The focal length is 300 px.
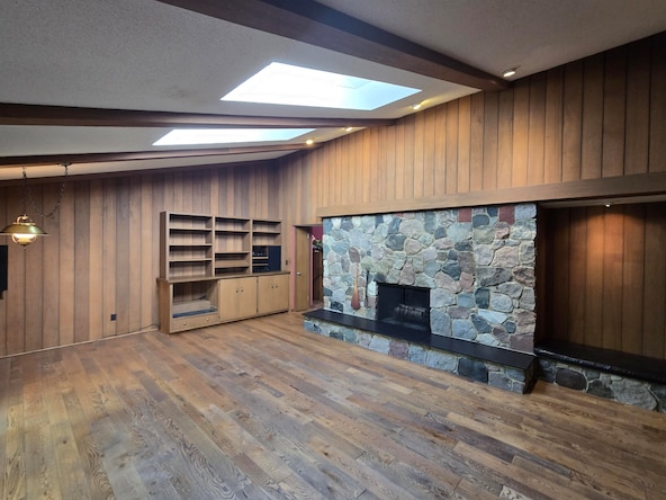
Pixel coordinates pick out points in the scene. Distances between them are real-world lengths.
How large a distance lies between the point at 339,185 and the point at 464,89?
245 centimetres

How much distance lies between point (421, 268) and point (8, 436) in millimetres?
4232

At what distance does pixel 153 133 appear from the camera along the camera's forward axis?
2.96m

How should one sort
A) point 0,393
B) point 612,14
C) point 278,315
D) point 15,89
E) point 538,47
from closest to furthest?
point 15,89 < point 612,14 < point 538,47 < point 0,393 < point 278,315

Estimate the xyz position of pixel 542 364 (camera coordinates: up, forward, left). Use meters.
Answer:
(-1.24, 3.16, -2.29)

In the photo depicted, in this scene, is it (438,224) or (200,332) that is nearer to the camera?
(438,224)

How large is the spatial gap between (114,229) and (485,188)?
17.9 ft

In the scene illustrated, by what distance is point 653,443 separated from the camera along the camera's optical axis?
216 cm

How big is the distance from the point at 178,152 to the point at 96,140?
3.77 feet

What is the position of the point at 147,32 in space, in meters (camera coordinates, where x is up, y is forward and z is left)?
(1.04, 1.47, 0.88)

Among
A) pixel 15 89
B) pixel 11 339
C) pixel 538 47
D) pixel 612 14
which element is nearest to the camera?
pixel 15 89

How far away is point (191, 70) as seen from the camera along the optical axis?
188 cm

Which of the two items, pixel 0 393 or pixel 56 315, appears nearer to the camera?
pixel 0 393

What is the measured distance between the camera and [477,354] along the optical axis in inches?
126

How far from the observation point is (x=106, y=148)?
3.28 meters

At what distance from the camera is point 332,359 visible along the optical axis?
12.5ft

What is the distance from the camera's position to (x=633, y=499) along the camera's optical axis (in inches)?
66.2

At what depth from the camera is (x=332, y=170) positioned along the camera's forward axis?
5.40 m

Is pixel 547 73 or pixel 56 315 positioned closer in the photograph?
pixel 547 73

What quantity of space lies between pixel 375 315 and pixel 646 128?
363 cm

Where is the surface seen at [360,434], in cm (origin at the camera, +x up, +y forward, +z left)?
(-144, 233, -22)

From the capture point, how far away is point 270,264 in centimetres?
654

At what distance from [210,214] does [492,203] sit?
15.8 feet
